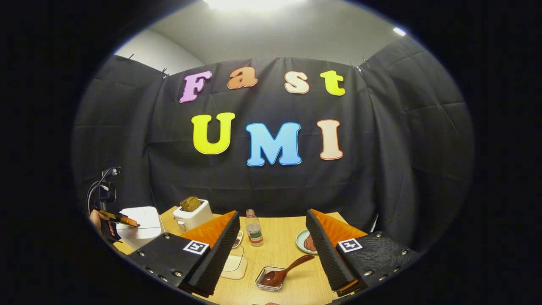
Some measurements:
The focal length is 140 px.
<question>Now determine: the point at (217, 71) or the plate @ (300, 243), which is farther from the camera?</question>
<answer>the point at (217, 71)</answer>
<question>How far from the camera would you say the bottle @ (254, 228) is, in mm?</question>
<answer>464 mm</answer>
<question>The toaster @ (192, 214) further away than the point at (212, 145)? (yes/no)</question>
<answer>no</answer>
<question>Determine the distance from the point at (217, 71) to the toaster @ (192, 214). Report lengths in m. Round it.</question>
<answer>1.17 m</answer>
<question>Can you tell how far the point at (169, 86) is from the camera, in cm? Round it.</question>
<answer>73 cm</answer>
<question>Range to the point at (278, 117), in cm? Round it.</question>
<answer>90 cm</answer>
